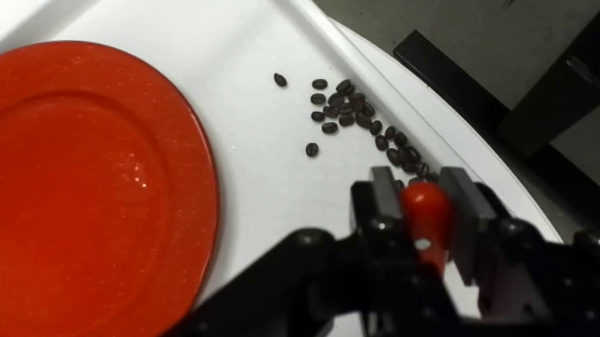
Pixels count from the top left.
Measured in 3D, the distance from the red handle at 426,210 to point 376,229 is 31 mm.
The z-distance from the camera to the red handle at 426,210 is 151 mm.
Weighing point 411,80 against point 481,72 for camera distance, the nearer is point 411,80.
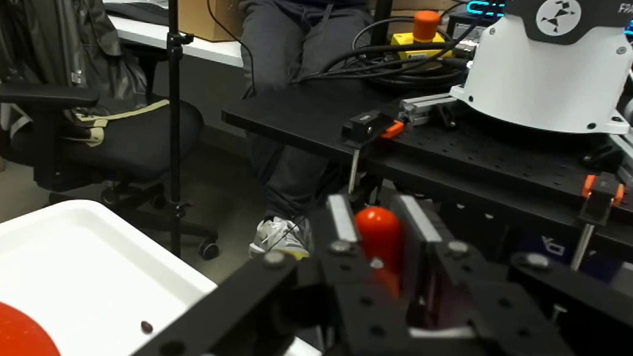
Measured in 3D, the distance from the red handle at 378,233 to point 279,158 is 1058 mm.
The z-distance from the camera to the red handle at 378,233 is 152 mm.
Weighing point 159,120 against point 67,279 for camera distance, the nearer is point 67,279.
